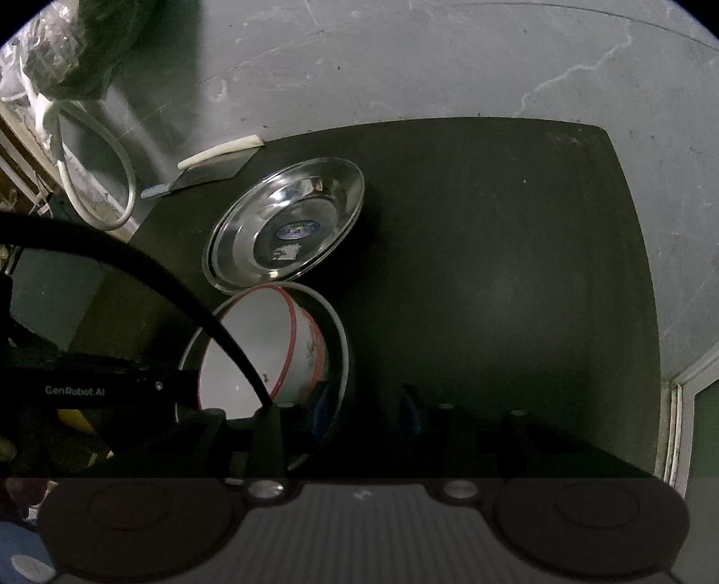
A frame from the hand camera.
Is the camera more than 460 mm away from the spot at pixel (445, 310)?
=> nope
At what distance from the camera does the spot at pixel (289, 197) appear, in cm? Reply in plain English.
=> From the viewpoint of this photo, the spot at pixel (289, 197) is 32.7 cm away.
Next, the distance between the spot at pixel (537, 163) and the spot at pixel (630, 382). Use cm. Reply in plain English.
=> In the real scene, the spot at pixel (537, 163) and the spot at pixel (630, 382) are separated by 22.1 cm, point to point.
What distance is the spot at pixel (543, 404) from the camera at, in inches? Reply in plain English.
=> From the viewpoint of this photo, the spot at pixel (543, 404) is 6.4 in away.
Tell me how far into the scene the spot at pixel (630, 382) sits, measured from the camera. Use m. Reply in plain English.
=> The spot at pixel (630, 382) has a depth from the camera of 0.149 m.
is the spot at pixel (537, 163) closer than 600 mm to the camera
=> yep
